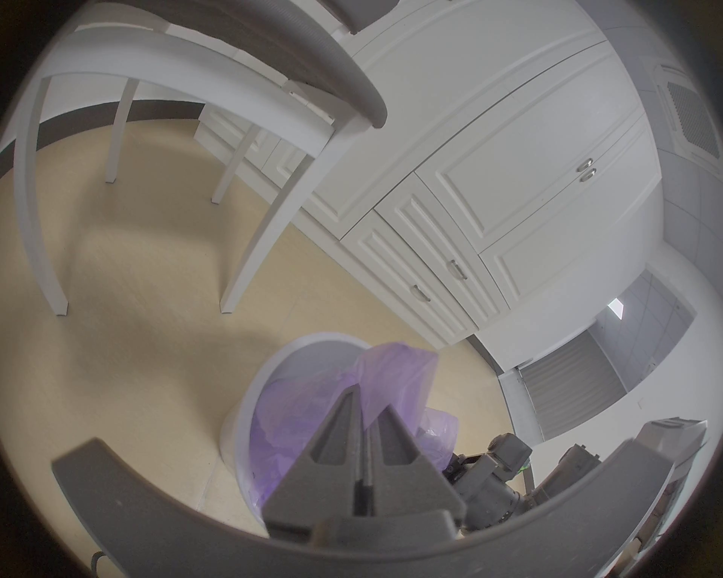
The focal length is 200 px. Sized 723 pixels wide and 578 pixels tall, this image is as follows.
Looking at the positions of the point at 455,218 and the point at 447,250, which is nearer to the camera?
the point at 455,218

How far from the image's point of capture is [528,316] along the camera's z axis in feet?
4.75

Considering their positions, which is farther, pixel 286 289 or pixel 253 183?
pixel 253 183

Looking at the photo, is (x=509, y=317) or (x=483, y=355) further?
(x=483, y=355)

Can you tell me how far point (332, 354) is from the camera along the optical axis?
232 mm

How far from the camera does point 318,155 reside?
0.599 ft

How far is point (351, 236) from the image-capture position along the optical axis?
2.346 feet

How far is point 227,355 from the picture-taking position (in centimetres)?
31.2

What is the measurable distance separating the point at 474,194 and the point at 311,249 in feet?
2.03

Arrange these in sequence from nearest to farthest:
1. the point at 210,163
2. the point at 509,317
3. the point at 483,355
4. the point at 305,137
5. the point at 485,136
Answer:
the point at 305,137 → the point at 485,136 → the point at 210,163 → the point at 509,317 → the point at 483,355

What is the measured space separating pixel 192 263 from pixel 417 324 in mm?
908

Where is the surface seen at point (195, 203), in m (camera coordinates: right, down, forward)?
(-0.471, -0.246, 0.422)

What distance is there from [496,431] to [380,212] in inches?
64.77

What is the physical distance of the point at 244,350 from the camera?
0.34 meters

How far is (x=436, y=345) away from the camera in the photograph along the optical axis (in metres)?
1.01

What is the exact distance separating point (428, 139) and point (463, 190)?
0.659ft

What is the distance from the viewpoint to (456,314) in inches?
33.73

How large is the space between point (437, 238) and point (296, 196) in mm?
577

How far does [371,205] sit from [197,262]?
54.1 cm

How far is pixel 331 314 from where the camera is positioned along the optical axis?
23.40 inches

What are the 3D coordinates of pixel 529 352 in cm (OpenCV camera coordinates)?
(191.7, 71.6, 172.9)

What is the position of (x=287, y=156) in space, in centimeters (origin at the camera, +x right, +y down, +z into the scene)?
(-25.1, -45.8, 56.5)

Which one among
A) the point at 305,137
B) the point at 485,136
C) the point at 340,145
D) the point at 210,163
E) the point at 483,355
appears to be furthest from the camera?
the point at 483,355
